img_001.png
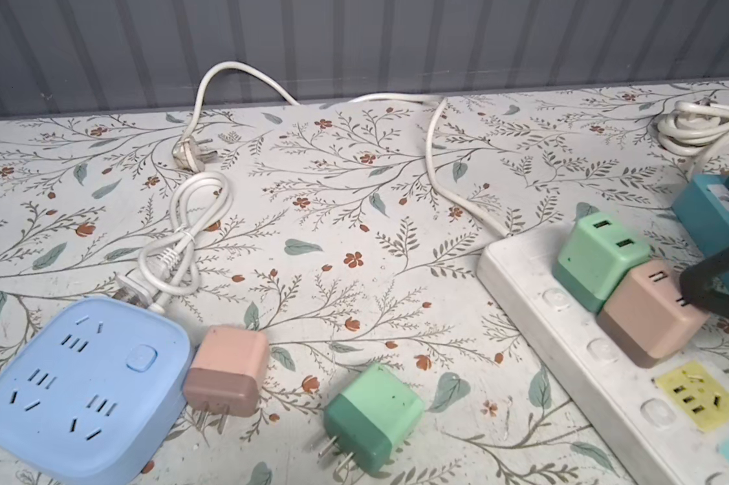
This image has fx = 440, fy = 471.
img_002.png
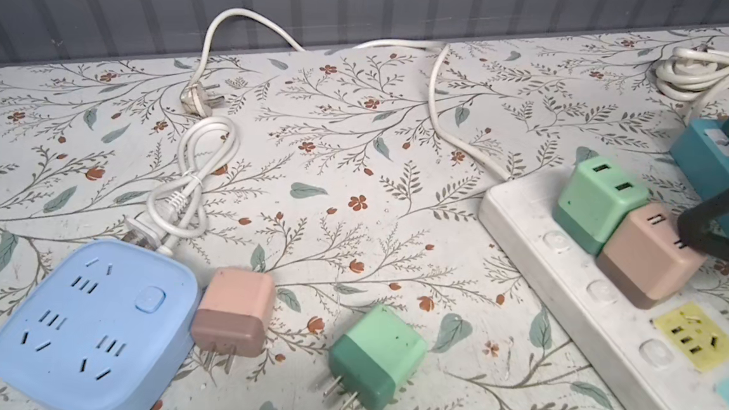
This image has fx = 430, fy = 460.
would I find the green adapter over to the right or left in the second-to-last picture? Right.
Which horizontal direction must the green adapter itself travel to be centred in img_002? Left.
